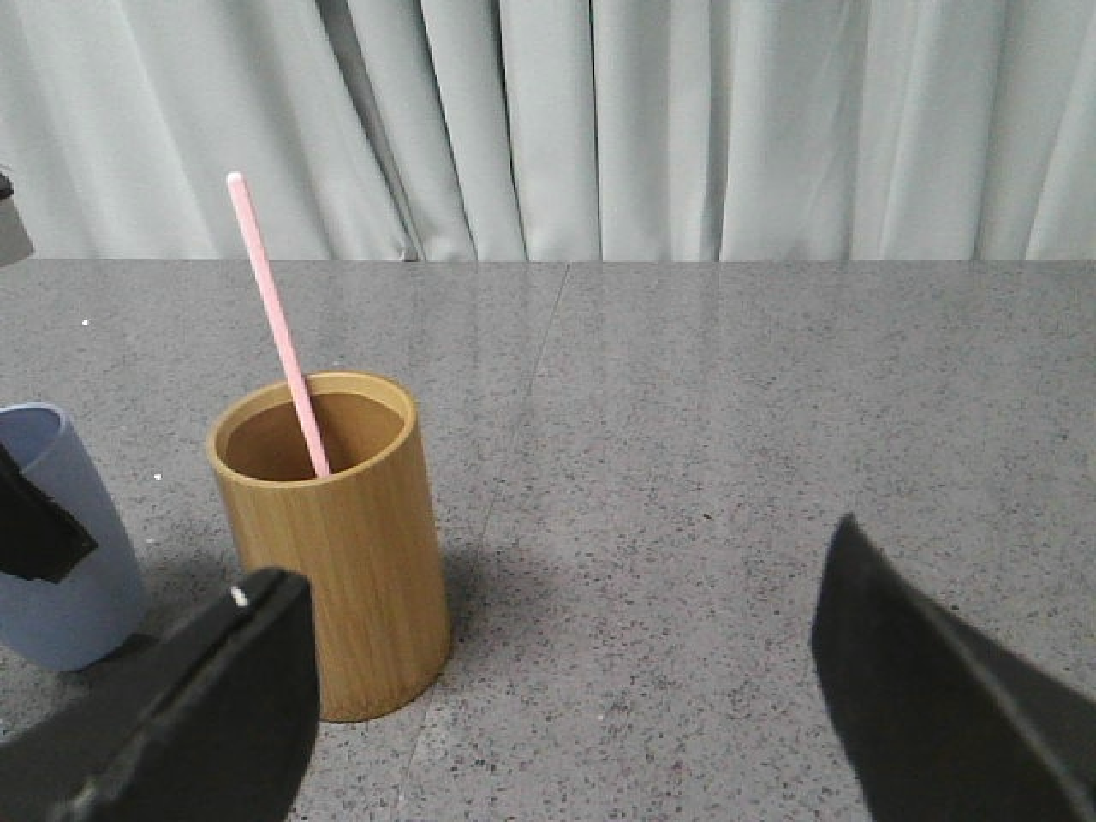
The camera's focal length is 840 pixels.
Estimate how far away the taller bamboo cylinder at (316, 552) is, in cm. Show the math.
Physical size ~ 7.5 cm
Opposite edges: (249, 570), (435, 523)
Apparent size = sqrt((435 - 249)**2 + (570 - 523)**2) = 192 px
Depth = focal length * physical size / apparent size = 840 * 7.5 / 192 = 32.8 cm
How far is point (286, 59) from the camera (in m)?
0.751
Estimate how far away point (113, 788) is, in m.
0.068
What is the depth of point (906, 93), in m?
0.673
